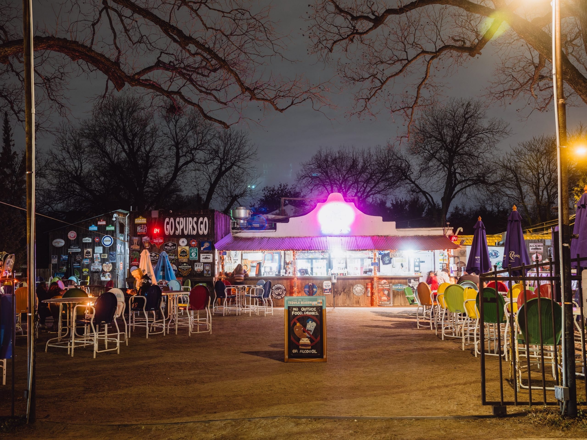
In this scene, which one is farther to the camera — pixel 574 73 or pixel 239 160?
pixel 239 160

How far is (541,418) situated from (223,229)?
16643 mm

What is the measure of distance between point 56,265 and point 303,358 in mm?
19654

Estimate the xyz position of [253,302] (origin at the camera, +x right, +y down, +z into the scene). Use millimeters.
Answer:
(-1576, 3242, 18484)

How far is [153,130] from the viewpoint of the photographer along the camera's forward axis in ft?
105

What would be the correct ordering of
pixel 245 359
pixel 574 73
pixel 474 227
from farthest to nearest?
1. pixel 474 227
2. pixel 245 359
3. pixel 574 73

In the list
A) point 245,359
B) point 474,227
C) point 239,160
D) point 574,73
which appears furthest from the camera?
point 239,160

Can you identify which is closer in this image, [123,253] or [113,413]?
[113,413]

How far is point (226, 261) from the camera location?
777 inches

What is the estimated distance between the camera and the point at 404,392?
202 inches

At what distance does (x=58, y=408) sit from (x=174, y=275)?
29.7 feet

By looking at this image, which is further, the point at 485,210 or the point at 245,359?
the point at 485,210

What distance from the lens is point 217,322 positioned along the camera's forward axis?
12484mm

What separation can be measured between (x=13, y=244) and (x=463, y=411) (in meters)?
22.5

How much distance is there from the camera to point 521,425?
3.99 metres

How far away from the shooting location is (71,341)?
7.79m

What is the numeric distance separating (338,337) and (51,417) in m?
6.06

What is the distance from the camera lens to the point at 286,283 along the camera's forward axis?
18.2 metres

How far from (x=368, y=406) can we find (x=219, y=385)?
1879mm

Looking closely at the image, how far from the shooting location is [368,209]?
3981 centimetres

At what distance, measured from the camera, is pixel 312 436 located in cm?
374

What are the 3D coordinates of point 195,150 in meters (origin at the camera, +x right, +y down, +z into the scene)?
(-6.99, -4.97, 33.56)

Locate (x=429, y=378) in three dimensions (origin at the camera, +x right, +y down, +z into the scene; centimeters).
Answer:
(167, 195, 579)
